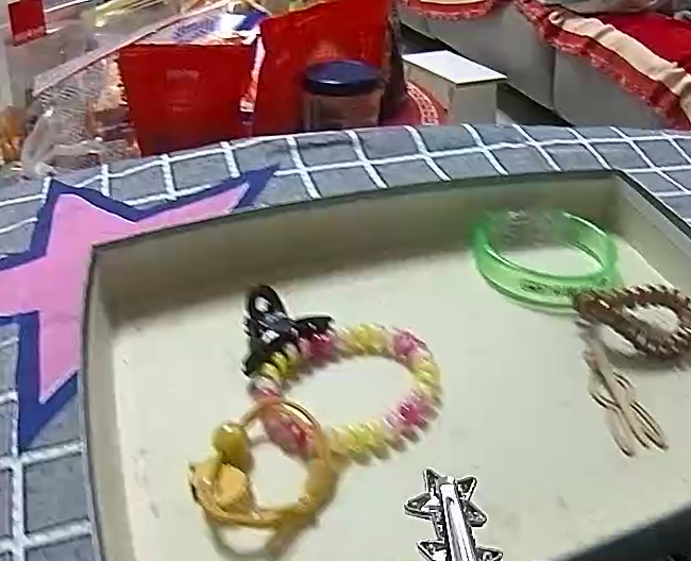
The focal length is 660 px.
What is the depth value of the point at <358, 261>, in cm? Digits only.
32.7
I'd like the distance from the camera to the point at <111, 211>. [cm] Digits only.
38.9
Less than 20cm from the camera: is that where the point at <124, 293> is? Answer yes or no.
no
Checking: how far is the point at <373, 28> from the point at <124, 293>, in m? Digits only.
0.628
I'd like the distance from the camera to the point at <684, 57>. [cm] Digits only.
117.4
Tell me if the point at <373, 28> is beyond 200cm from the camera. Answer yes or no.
no
